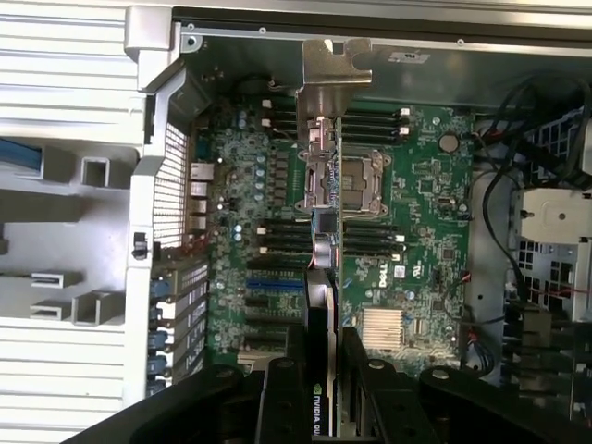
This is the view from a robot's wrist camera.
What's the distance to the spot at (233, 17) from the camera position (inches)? 9.8 in
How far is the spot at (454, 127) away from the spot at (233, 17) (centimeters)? 26.6 cm
